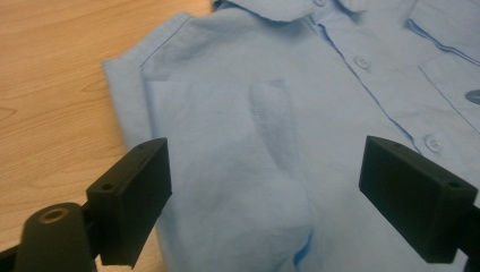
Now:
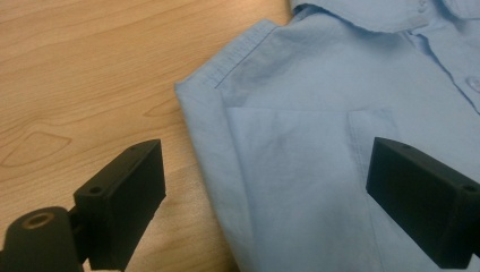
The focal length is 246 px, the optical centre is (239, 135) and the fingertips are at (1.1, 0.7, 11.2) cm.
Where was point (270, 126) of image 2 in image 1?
[184, 95]
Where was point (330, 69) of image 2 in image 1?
[241, 52]
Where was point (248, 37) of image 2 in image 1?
[167, 26]
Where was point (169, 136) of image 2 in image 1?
[102, 106]
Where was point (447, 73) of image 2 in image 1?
[340, 54]
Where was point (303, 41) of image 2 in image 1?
[217, 29]
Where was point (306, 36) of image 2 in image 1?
[218, 25]
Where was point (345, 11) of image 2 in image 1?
[254, 5]
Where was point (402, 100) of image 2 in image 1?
[300, 75]
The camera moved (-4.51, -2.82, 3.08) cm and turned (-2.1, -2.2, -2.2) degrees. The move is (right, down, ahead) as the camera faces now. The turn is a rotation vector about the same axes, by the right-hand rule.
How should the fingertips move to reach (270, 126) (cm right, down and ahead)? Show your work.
Same point in image 1: (184, 95)
Lens distortion: small
Without the rotation = (184, 95) rotated by (2.1, 2.2, 2.2) degrees = (195, 84)
Shift in x = 195 - 270 = -75 px
Pixels from centre = 195 - 239 = -44 px
Depth = (focal length * move right - pixels from centre * move ahead) / shift = (246 * (-4.51) - (-44) * 3.08) / (-75) = (-1109.46 - (-135.52)) / (-75) = -973.94 / (-75) = 13.0 cm
Right of the camera = (x - centre x) * depth / focal length = (270 - 239) * 13.0 / 246 = 1.6 cm
Down from the camera = (y - centre y) * depth / focal length = (126 - 135) * 13.0 / 246 = -0.5 cm
Offset = (right, down, depth) - fingertips = (1.6, -0.5, 13.0) - (1.1, 0.7, 11.2) = (0.5, -1.2, 1.8) cm
Would closing now pinch that exact spot? no
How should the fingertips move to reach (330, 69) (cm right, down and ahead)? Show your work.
Same point in image 1: (241, 52)
Lens distortion: small
Without the rotation = (241, 52) rotated by (2.1, 2.2, 2.2) degrees = (254, 42)
Shift in x = 254 - 330 = -76 px
Pixels from centre = 254 - 239 = 15 px
Depth = (focal length * move right - pixels from centre * move ahead) / shift = (246 * (-4.51) - 15 * 3.08) / (-76) = (-1109.46 - 46.2) / (-76) = -1155.66 / (-76) = 15.2 cm
Right of the camera = (x - centre x) * depth / focal length = (330 - 239) * 15.2 / 246 = 5.6 cm
Down from the camera = (y - centre y) * depth / focal length = (69 - 135) * 15.2 / 246 = -4.1 cm
Offset = (right, down, depth) - fingertips = (5.6, -4.1, 15.2) - (1.1, 0.7, 11.2) = (4.5, -4.8, 4.0) cm
Would closing now pinch that exact spot? no
